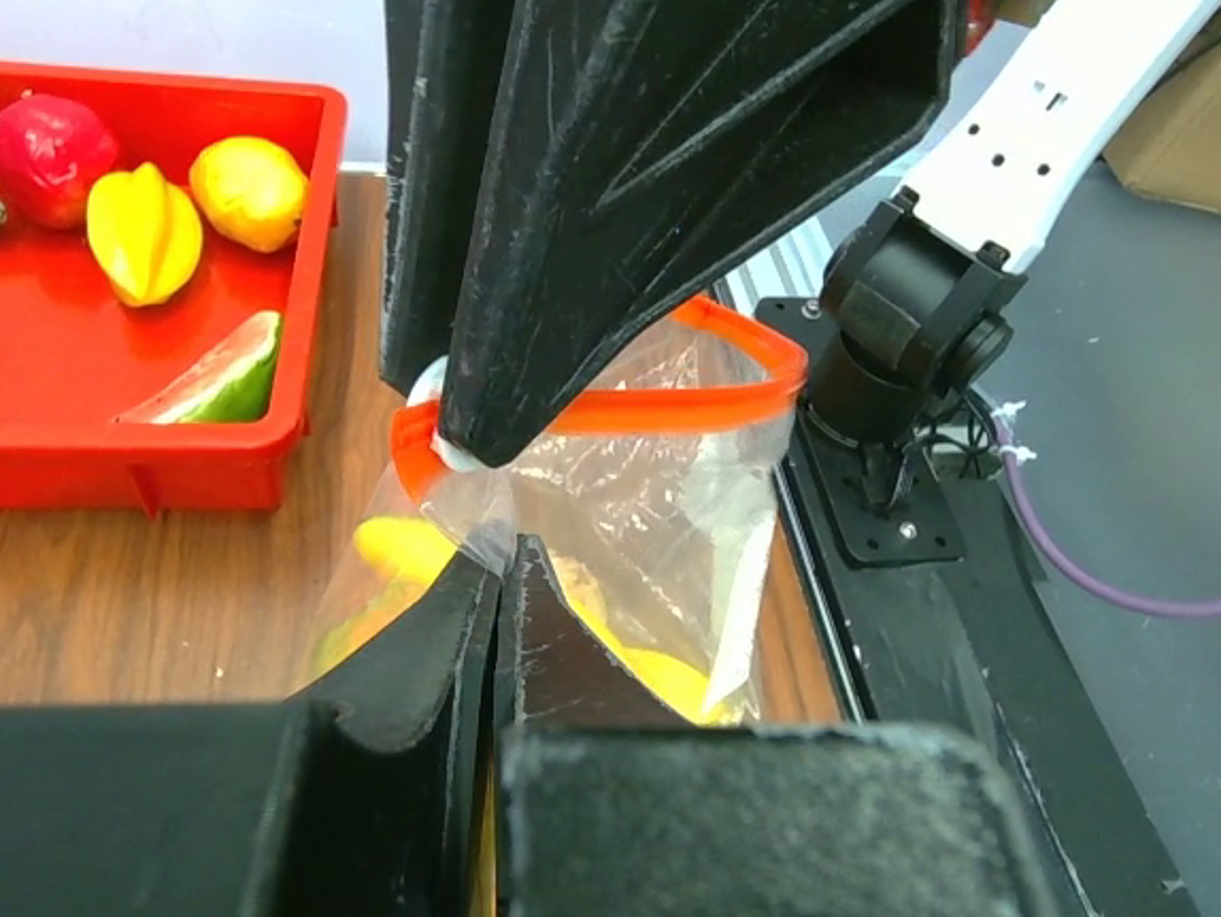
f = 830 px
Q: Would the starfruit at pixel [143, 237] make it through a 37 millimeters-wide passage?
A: Nope
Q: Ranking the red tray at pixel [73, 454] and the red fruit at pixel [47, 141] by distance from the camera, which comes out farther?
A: My answer is the red fruit.
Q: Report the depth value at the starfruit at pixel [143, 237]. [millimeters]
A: About 458 millimeters from the camera.
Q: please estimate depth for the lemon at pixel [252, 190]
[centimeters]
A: 49 centimeters or so.
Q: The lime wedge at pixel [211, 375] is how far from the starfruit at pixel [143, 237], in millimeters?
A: Just about 105 millimeters.
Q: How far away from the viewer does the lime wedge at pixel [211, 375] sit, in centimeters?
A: Close to 42 centimeters.
